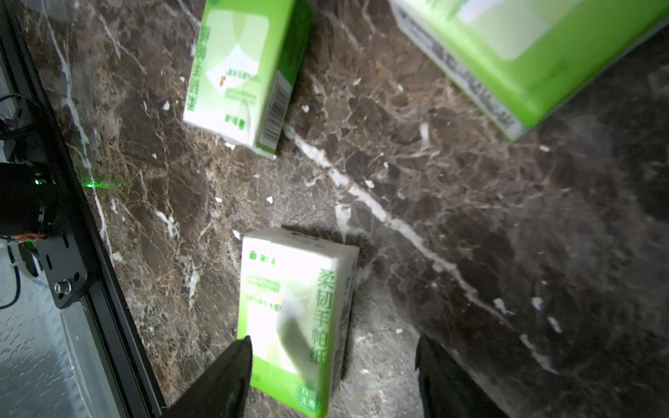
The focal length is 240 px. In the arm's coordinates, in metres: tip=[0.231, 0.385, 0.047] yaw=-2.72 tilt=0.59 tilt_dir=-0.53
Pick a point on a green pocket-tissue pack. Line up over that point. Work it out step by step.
Green pocket-tissue pack: at (292, 308)
Going straight down, the gripper lands at: (342, 334)
Gap right in the image ~ -0.021 m
Gap up in the image ~ 0.011 m
Image right, in the arm's axes = (cos(yaw), sin(yaw)) = (cos(-2.72), sin(-2.72)) = (-0.912, -0.409)
Image up, in the arm's axes = (-sin(yaw), cos(yaw)) = (0.409, -0.912)
Move = gap right * image right + gap up * image up = -0.021 * (-0.912, -0.409) + 0.011 * (0.409, -0.912) = (0.024, -0.001) m
New position = tip + move = (0.231, 0.385) + (0.024, -0.001) = (0.255, 0.384) m
Distance to move = sqrt(0.024**2 + (-0.001)**2) = 0.024 m
Already lined up (within 0.02 m)? 0.024 >= 0.02, so no
